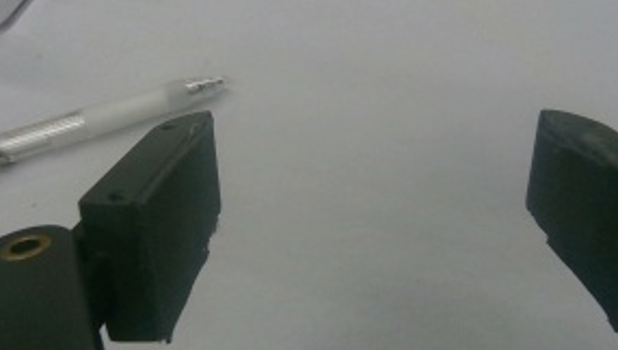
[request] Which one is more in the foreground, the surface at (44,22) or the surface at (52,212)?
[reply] surface at (52,212)
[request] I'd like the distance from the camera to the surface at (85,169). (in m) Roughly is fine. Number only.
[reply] 0.18
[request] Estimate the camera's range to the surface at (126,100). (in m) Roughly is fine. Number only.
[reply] 0.19
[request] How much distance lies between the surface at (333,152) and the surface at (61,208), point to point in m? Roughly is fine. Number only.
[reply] 0.10
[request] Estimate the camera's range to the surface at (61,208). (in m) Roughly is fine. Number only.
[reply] 0.17
